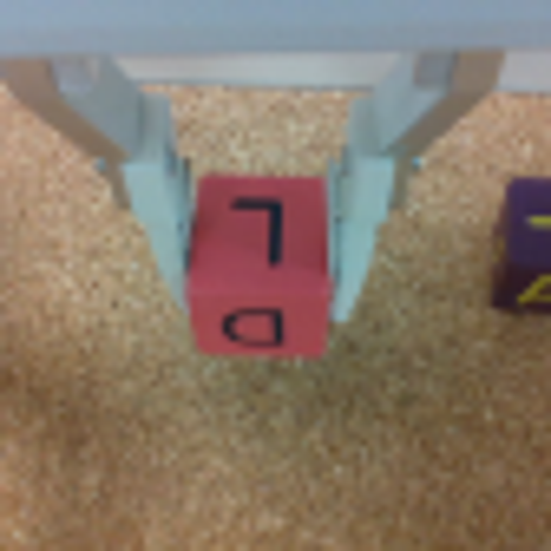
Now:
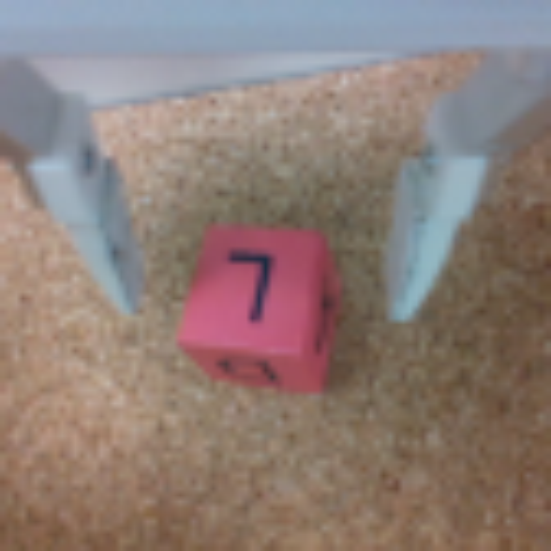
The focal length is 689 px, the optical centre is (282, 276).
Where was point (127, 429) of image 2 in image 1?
[76, 323]
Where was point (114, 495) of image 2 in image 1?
[56, 367]
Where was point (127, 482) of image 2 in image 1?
[68, 359]
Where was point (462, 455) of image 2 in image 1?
[311, 381]
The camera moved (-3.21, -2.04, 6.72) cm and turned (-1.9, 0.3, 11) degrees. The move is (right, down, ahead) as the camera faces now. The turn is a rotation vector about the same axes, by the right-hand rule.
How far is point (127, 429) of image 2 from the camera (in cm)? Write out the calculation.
Match in image 1: (76, 323)
Lens distortion: small
Corrected for the turn = (76, 323) rotated by (1.9, -0.3, -11) degrees = (83, 339)
Shift in y = 339 - 429 = -90 px
Pixels from centre = 339 - 276 = 63 px
Depth = (focal length * move down - pixels from centre * move ahead) / shift = (689 * (-2.04) - 63 * 6.72) / (-90) = (-1405.56 - 423.36) / (-90) = -1828.92 / (-90) = 20.3 cm
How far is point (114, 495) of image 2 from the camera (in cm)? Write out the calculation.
Match in image 1: (56, 367)
Lens distortion: small
Corrected for the turn = (56, 367) rotated by (1.9, -0.3, -11) degrees = (72, 386)
Shift in y = 386 - 495 = -109 px
Pixels from centre = 386 - 276 = 110 px
Depth = (focal length * move down - pixels from centre * move ahead) / shift = (689 * (-2.04) - 110 * 6.72) / (-109) = (-1405.56 - 739.2) / (-109) = -2144.76 / (-109) = 19.7 cm
